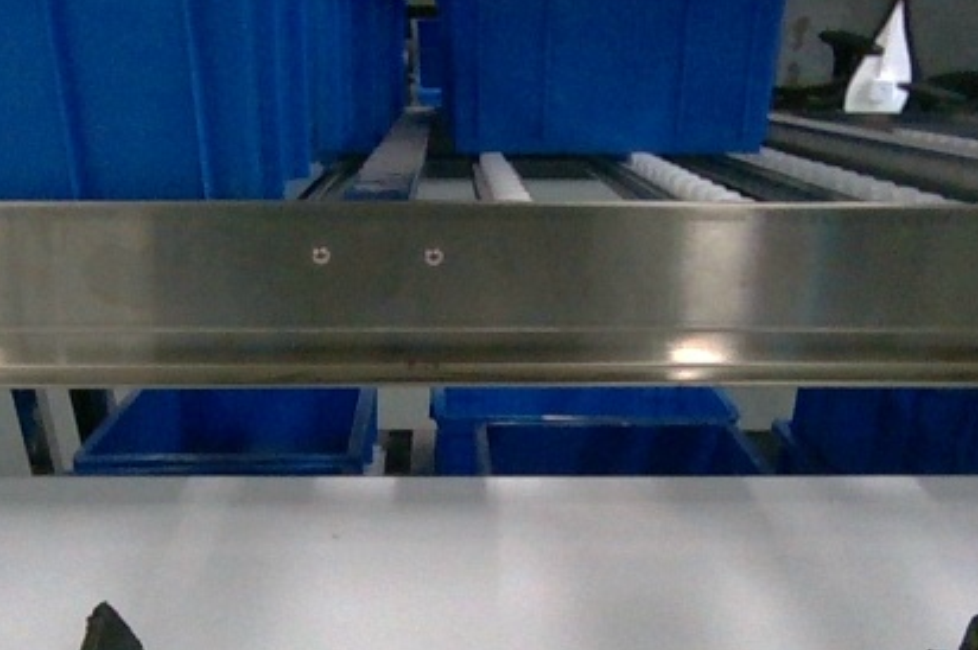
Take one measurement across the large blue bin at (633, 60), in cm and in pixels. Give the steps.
Real size ≈ 32.0 cm
Endpoints: (449, 60), (775, 60)
Apparent size = 775 − 449 = 326 px
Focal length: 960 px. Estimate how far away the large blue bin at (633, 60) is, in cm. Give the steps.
Depth = focal length × real size / apparent size = 960 × 32.0 / 326 = 94.2 cm
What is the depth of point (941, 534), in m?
0.560
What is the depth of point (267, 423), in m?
1.634
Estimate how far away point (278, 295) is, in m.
0.495
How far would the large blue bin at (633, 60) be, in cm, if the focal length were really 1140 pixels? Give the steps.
Depth = focal length × real size / apparent size = 1140 × 32.0 / 326 = 111.9 cm
